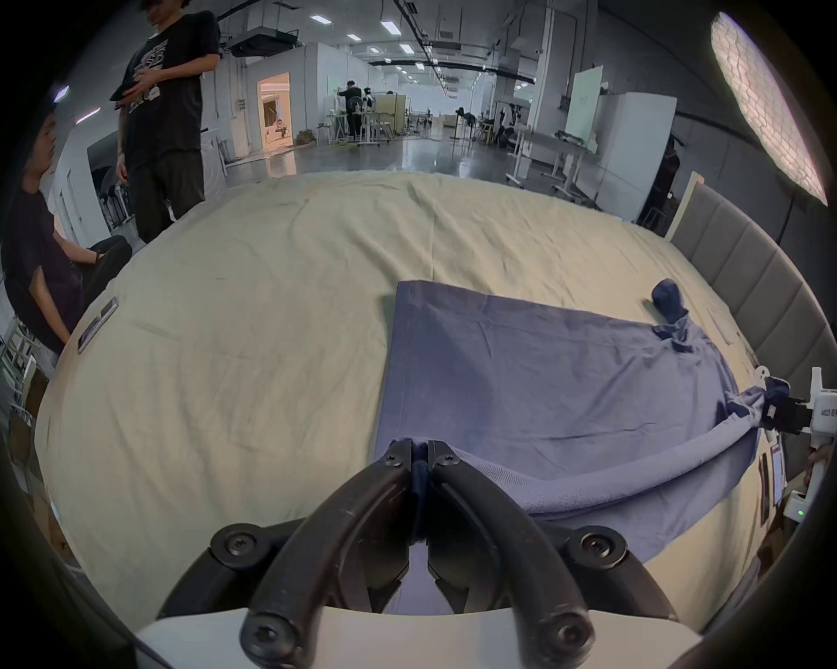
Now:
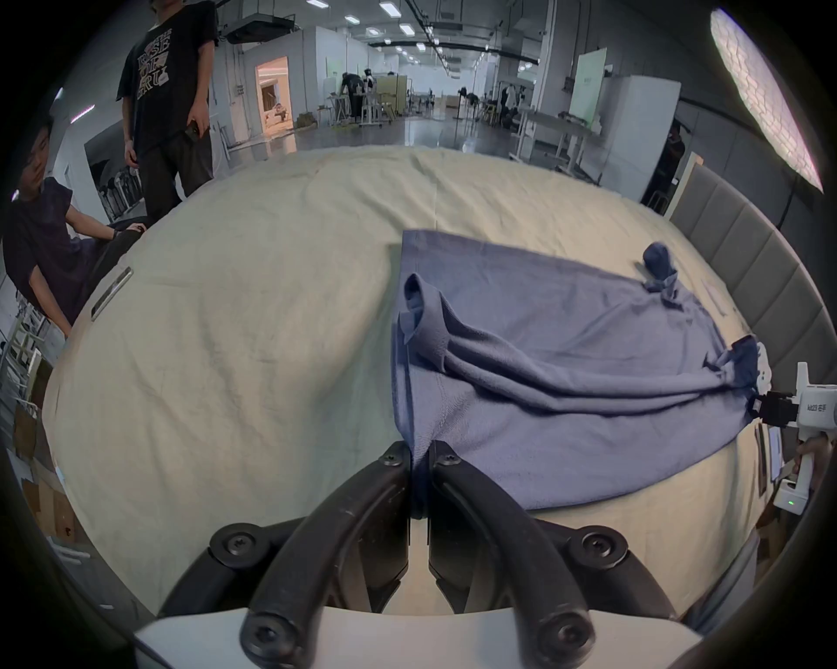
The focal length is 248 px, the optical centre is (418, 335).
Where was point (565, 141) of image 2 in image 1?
[561, 160]
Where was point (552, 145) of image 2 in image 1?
[548, 164]
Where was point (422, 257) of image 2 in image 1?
[417, 317]
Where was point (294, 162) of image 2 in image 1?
[285, 188]
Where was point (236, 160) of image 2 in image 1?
[235, 176]
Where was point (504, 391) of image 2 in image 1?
hidden
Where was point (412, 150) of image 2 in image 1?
[408, 176]
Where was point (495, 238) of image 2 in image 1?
[497, 287]
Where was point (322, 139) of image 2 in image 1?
[321, 158]
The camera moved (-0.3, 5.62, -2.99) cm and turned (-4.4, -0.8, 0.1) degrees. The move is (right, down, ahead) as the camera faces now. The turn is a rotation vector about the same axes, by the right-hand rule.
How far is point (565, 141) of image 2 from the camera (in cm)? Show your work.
Match in image 1: (561, 160)
Lens distortion: too large to triangulate
Depth by eye ≈ 298.2 cm
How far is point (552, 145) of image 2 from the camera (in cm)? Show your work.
Match in image 1: (548, 164)
Lens distortion: too large to triangulate
Depth by eye ≈ 362.1 cm
